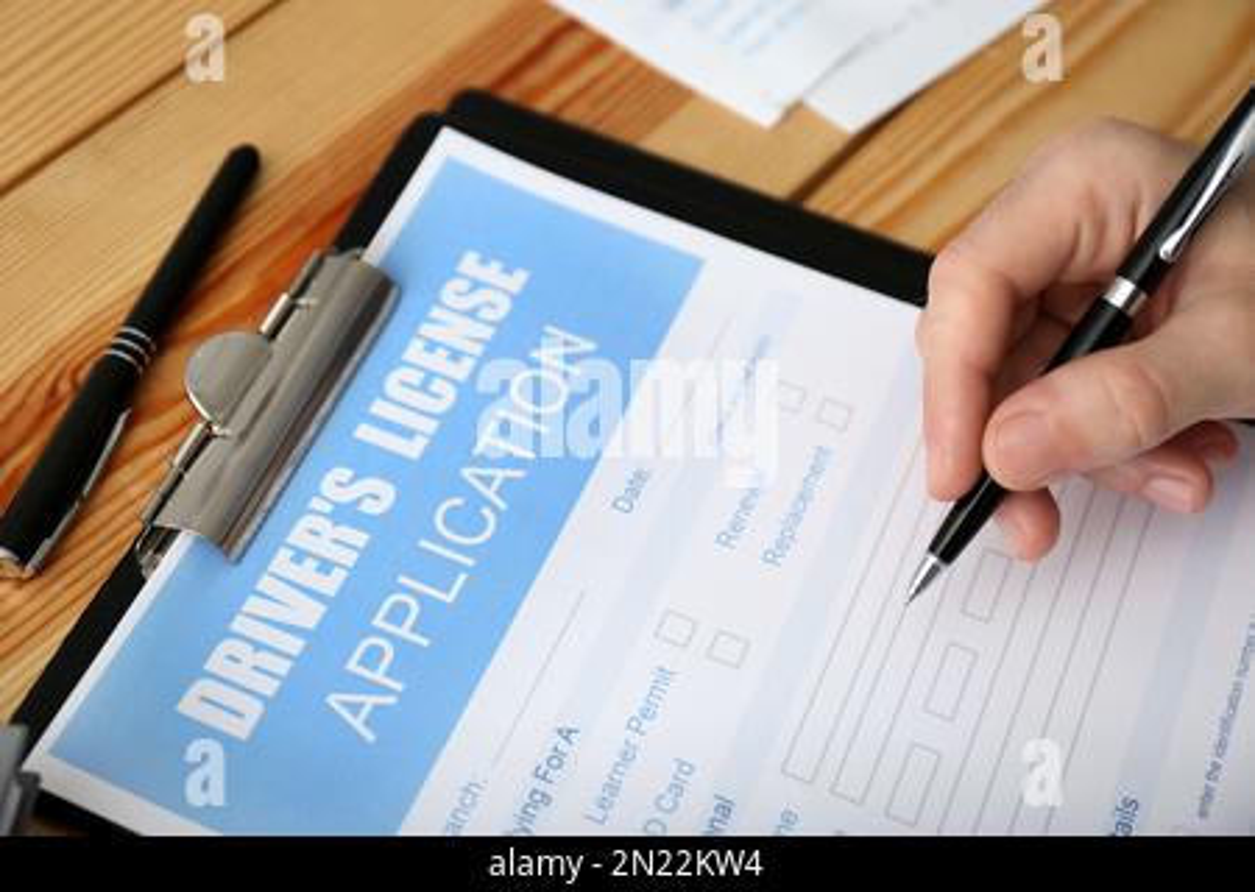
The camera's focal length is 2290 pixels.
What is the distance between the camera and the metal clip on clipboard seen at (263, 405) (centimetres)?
Around 51.4 cm.
